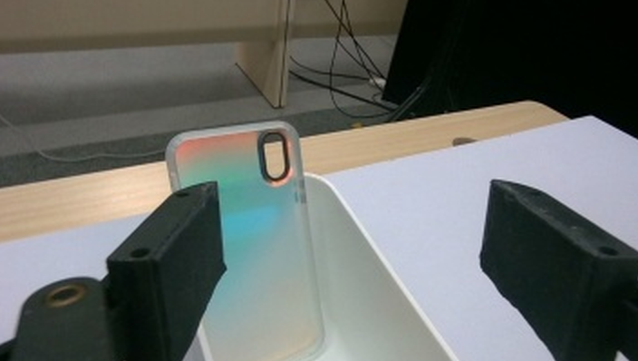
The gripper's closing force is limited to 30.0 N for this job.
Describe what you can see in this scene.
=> Two black gripper fingers reach in from the left and right sides of the view. Between them, a translucent phone case with pink, green and blue tints stands up in a white container. Further back there is a grey floor with some loose cables.
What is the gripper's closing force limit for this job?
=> The closing force limit is 30.0 N.
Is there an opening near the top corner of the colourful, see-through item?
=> Yes, it has a rounded opening with a dark rim near its top right corner.
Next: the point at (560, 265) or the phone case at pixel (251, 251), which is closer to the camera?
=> The point at (560, 265) is closer to the camera.
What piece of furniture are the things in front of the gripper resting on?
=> Table
